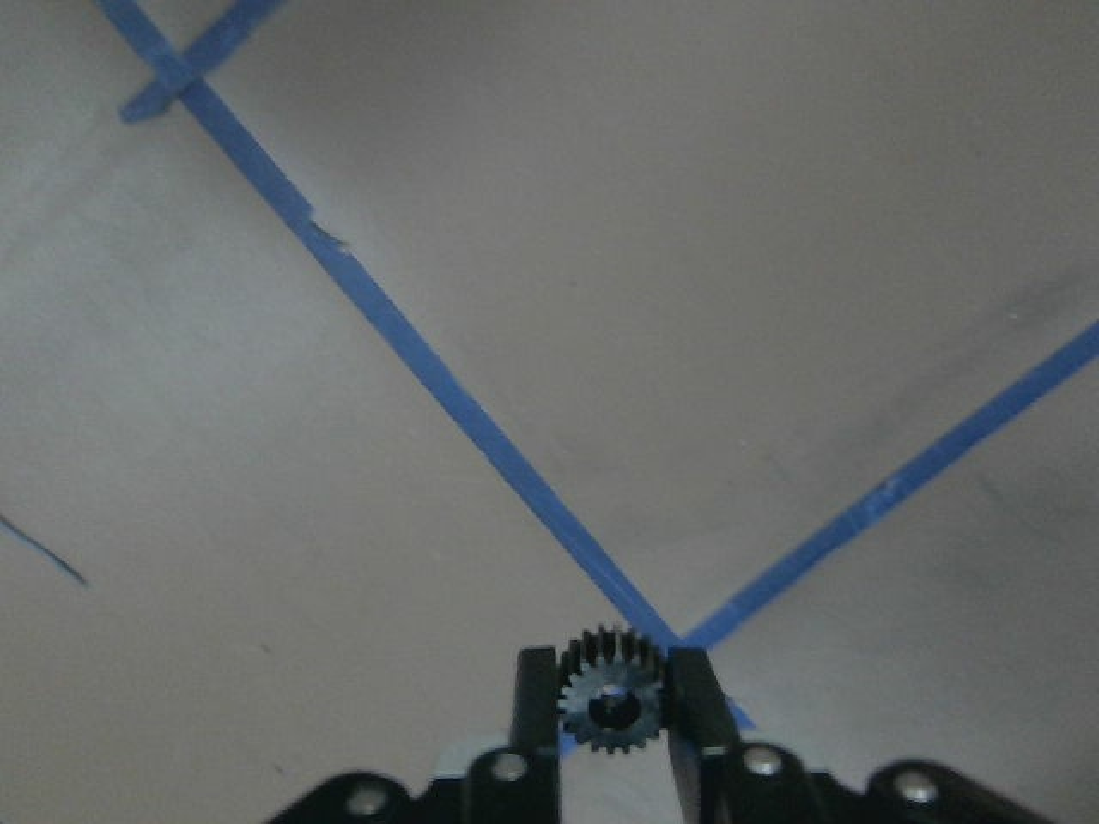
Side to side, the width of the gear is about 17 millimeters.
The gear appears at a camera distance of 146 millimeters.
